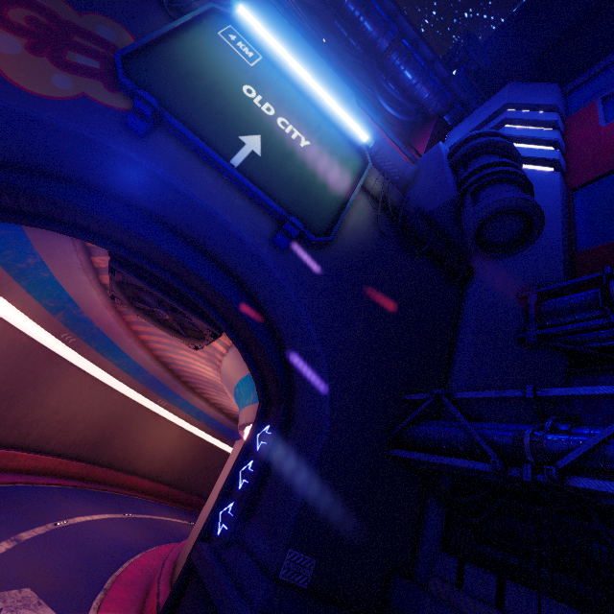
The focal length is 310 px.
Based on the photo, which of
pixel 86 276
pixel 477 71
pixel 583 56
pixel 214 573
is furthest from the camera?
pixel 477 71

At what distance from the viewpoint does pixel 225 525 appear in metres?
10.4

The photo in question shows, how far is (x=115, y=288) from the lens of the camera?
50.2ft

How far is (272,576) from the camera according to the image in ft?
24.3

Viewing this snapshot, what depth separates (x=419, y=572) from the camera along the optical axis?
921 cm

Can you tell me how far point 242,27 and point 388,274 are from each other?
1038 centimetres

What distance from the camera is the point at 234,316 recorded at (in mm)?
12547

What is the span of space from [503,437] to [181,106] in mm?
12299

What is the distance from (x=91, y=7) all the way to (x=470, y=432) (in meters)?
15.9

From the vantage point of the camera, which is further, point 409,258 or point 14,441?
point 14,441

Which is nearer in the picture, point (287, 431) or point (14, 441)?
point (287, 431)

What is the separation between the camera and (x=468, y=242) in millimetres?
12234

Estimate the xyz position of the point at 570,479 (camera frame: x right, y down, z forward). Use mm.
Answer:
(5200, 3401, 6062)

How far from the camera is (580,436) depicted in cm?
635

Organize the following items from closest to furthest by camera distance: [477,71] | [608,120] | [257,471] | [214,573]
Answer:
[214,573], [257,471], [608,120], [477,71]

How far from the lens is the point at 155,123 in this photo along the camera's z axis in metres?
8.57

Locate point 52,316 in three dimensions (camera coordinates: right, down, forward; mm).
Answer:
(-15660, 560, 18875)

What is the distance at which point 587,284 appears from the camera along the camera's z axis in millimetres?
13789

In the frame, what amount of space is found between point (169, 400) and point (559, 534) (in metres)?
36.5

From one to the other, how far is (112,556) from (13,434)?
11.6 meters

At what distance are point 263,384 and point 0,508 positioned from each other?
15988 mm

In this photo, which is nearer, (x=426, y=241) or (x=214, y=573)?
(x=214, y=573)

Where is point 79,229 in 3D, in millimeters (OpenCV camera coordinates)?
(-8431, -2858, 11359)
